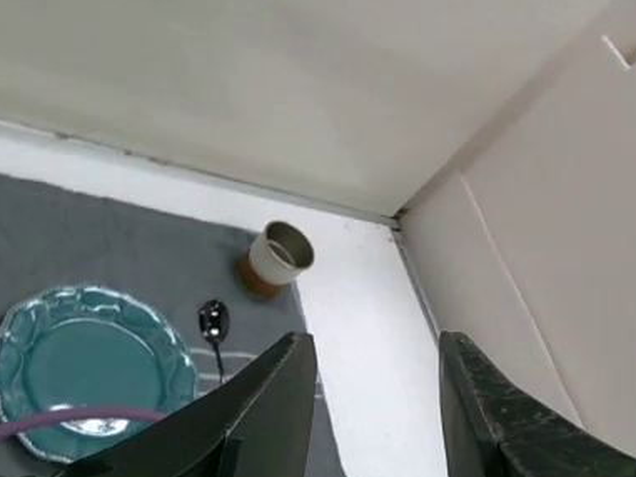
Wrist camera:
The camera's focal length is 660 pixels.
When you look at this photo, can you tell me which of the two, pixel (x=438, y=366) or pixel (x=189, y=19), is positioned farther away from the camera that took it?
pixel (x=438, y=366)
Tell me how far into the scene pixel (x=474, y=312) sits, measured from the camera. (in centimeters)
108.3 centimetres
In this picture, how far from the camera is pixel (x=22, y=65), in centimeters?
77.2 centimetres
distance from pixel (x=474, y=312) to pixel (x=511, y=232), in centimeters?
14.9 centimetres
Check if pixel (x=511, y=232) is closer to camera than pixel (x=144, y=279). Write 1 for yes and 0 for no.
0
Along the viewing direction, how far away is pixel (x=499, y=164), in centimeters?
109.3 centimetres
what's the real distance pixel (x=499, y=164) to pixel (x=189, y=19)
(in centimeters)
56.8 centimetres
